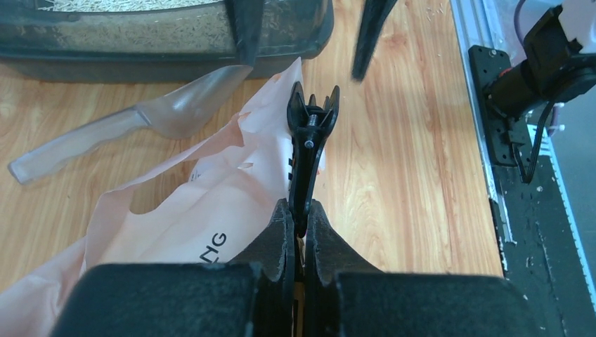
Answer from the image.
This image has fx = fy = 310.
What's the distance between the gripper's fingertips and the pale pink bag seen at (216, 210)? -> 45 millimeters
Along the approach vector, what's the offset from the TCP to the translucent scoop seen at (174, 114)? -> 137 millimeters
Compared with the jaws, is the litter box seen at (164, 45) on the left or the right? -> left
